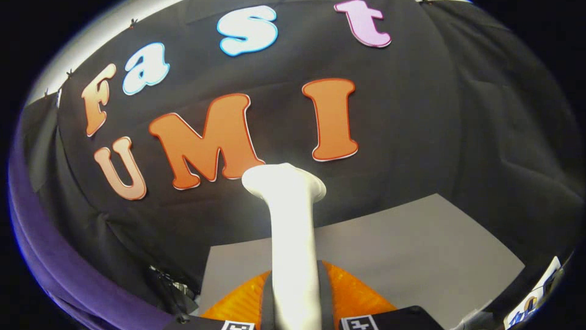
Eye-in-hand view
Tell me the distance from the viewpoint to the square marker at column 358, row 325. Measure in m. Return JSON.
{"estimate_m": 0.051}
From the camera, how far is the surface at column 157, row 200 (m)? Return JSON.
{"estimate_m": 0.697}
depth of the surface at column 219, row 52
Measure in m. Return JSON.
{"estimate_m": 0.514}
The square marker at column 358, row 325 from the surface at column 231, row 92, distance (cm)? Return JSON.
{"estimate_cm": 65.8}
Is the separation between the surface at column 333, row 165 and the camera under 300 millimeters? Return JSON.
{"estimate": false}
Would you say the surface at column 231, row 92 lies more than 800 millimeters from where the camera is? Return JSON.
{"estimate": false}
